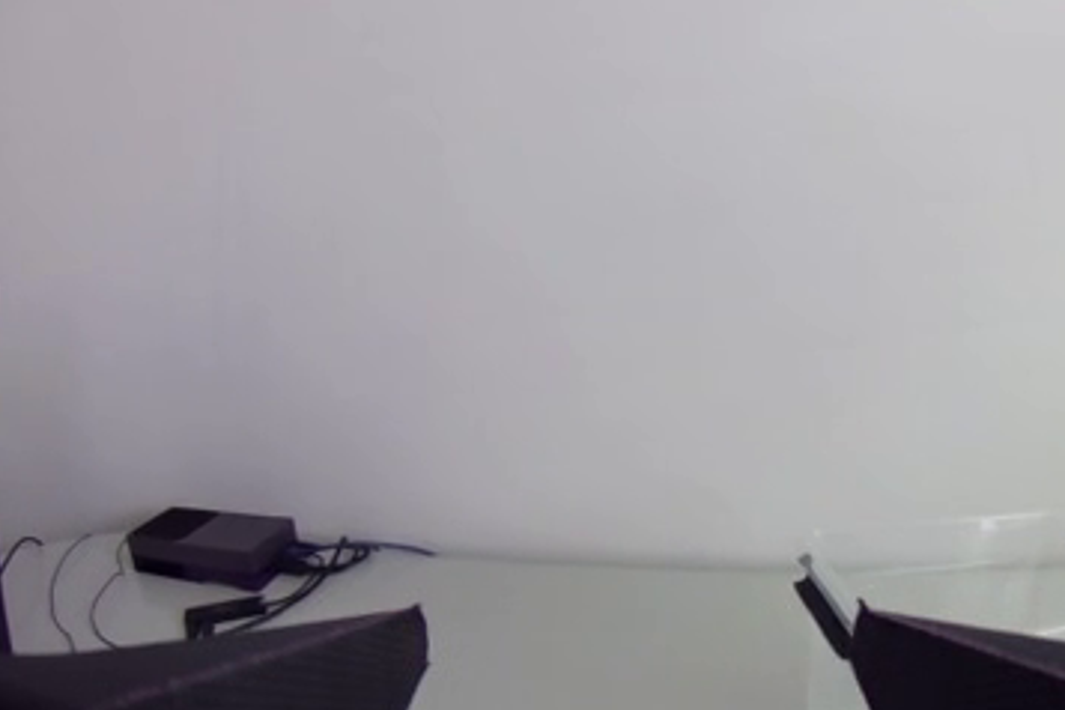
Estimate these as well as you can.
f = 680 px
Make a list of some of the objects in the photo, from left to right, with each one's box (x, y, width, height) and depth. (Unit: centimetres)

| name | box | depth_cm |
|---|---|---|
| black power adapter box | [128, 507, 167, 84] | 73.1 |
| black cable | [227, 537, 149, 95] | 84.4 |

